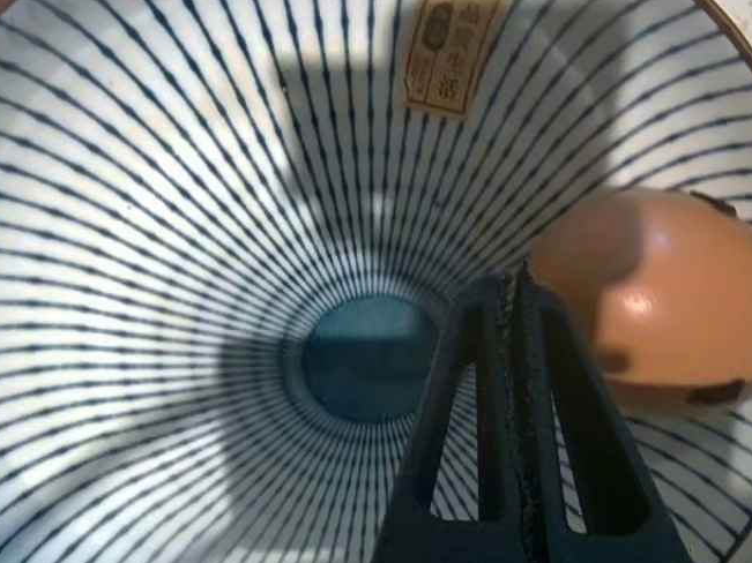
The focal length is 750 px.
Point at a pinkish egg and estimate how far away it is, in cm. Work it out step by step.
Position in the image: (674, 292)
Edges: (602, 194), (749, 394)
Span in the image = √((749 − 602)² + (394 − 194)²) = 248 px
Actual span ≈ 4.9 cm
Distance from the camera = focal length × actual span ÷ span in the image = 750 × 4.9 ÷ 248 = 14.8 cm
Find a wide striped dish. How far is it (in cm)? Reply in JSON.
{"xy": [97, 269], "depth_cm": 14.6}
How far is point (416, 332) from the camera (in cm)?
17.0
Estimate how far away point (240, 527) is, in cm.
17.5
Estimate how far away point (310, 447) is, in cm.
17.4
